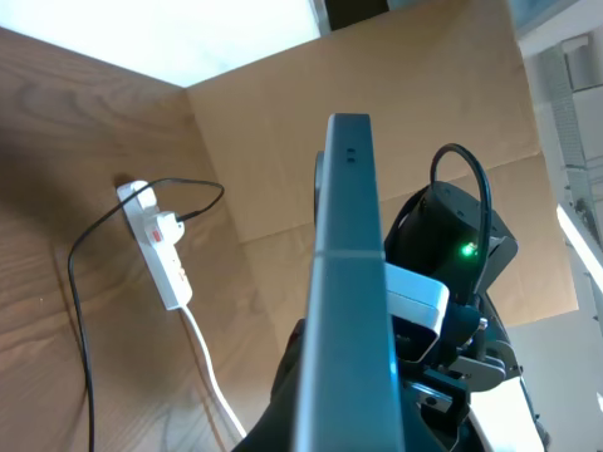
the surface at (48, 40) distance from viewpoint ... 0.585 m
range to the surface at (500, 260) ... 0.262 m
more distant of the surface at (118, 220) / the surface at (235, 127) ... The surface at (235, 127)
